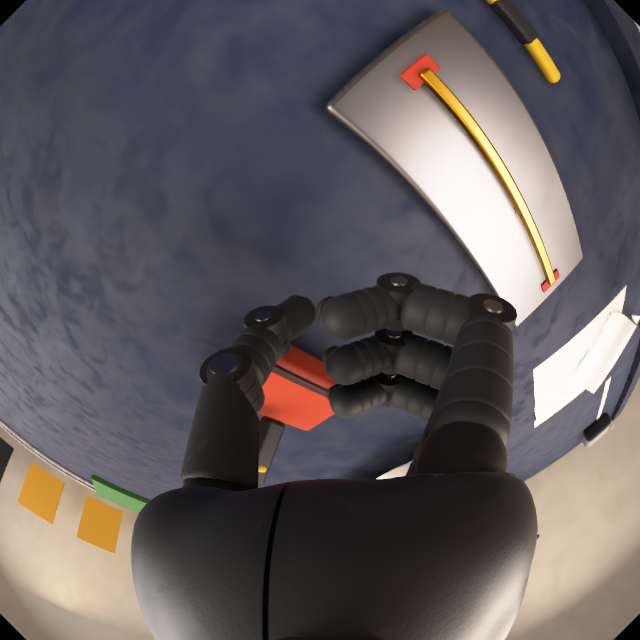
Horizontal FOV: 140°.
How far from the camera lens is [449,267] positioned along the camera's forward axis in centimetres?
16.0

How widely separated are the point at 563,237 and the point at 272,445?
26.6 centimetres

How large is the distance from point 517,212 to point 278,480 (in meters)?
0.459

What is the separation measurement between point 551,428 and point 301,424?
0.622 meters

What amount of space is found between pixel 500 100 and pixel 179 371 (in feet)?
1.002

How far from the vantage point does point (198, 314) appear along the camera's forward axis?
0.172 meters

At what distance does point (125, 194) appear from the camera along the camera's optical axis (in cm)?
11.6

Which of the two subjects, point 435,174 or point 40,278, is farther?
point 40,278

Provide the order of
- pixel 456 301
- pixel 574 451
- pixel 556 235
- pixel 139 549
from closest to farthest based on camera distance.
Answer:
pixel 139 549 < pixel 456 301 < pixel 556 235 < pixel 574 451

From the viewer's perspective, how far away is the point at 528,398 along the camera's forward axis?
0.939 ft

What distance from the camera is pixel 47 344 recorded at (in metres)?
0.181

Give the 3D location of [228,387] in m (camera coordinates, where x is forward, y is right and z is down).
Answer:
(0.082, -0.030, 0.022)

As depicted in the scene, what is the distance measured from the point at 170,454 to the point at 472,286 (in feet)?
1.437

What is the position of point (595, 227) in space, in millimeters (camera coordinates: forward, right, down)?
(134, 256, -86)

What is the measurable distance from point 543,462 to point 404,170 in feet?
3.970

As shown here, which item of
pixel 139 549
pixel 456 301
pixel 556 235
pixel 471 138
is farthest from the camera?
pixel 556 235

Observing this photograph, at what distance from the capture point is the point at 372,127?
9.9cm

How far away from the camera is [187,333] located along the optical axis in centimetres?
18.2

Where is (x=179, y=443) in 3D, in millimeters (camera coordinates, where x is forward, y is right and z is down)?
(292, -191, 168)

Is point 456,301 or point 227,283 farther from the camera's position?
point 227,283

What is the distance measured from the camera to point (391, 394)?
0.110 m

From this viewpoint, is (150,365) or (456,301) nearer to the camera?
(456,301)

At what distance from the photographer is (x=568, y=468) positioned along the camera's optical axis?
45.94 inches
